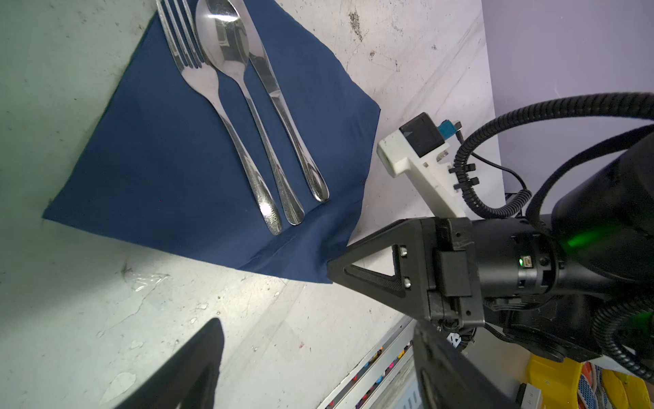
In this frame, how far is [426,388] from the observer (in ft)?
0.285

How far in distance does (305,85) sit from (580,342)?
351mm

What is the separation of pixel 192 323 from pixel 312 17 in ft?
0.857

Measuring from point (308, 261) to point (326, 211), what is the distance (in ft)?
0.154

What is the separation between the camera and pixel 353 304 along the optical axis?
0.814 feet

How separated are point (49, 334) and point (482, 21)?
2.171 feet

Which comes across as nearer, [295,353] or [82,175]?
[82,175]

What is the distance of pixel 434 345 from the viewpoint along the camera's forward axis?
7.9 centimetres

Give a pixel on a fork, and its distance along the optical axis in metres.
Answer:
(214,99), 0.166 metres

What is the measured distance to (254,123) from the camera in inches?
7.22

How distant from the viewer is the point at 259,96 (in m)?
0.185

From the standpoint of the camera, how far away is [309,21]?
0.706ft

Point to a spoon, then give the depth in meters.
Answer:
(227,46), 0.169 meters

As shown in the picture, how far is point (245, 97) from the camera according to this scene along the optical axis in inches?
7.05

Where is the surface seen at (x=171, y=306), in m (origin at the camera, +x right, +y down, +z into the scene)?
(-0.101, 0.066, 0.155)

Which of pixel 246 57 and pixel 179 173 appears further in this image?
pixel 246 57

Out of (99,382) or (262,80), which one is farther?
(262,80)

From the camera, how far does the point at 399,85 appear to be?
0.951 feet

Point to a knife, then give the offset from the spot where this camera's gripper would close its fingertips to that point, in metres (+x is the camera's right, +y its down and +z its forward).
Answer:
(283, 105), offset (-0.031, -0.127, 0.103)

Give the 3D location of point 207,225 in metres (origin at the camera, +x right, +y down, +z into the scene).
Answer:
(-0.081, 0.016, 0.164)
